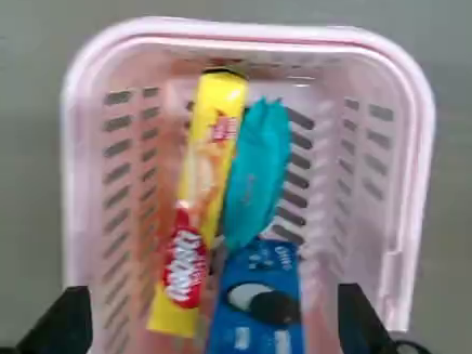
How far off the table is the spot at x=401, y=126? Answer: It's 139 mm up.
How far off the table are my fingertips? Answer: I'd estimate 229 mm.
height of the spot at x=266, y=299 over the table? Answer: Its height is 102 mm.
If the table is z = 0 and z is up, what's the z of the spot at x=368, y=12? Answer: Its height is 0 mm.
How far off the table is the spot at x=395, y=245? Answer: It's 146 mm up.
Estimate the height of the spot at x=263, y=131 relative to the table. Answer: Its height is 51 mm.
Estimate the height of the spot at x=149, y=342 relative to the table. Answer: Its height is 70 mm.
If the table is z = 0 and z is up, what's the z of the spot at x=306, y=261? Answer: Its height is 0 mm.
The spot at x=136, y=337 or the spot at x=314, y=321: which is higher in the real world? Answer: The spot at x=136, y=337 is higher.
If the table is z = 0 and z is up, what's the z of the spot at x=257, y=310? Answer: It's 115 mm up.
